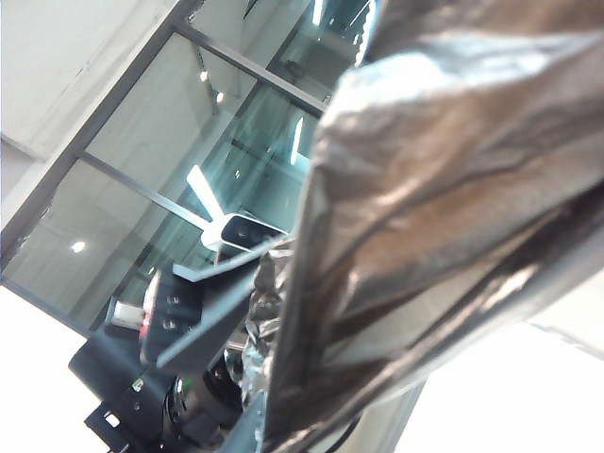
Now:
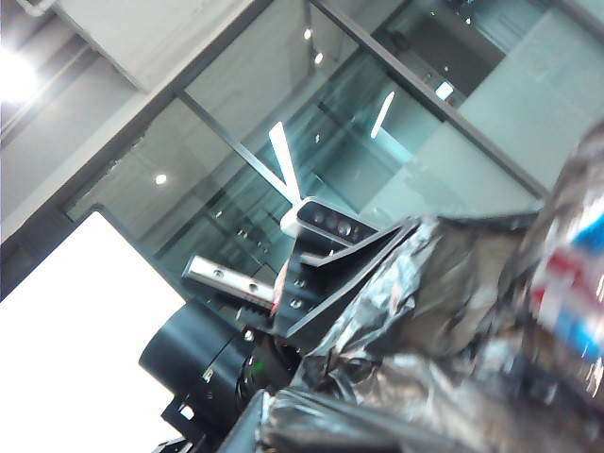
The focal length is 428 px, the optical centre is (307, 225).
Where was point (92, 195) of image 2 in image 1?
[6, 279]
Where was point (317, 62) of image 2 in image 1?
[219, 101]
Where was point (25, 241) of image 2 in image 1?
out of view
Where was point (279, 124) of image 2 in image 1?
[196, 167]
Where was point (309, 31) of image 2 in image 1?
[204, 73]
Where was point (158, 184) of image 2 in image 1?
[77, 252]
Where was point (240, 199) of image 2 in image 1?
[171, 250]
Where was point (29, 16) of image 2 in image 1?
out of view
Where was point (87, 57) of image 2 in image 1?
out of view
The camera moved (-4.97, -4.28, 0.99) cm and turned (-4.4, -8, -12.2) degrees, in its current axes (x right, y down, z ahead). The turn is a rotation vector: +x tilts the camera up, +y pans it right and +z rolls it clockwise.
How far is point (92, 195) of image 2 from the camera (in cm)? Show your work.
In image 1: (6, 279)
Lens distortion: small
Corrected for the turn = (6, 279) rotated by (4.4, 8, 12.2) degrees = (87, 190)
Parallax in x = 87 - 92 = -5 px, too small to triangulate
Depth ≈ 288.4 cm
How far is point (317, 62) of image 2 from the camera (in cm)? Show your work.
In image 1: (219, 101)
Lens distortion: small
Corrected for the turn = (219, 101) rotated by (4.4, 8, 12.2) degrees = (310, 57)
Parallax in x = 310 - 317 = -7 px, too small to triangulate
Depth ≈ 360.9 cm
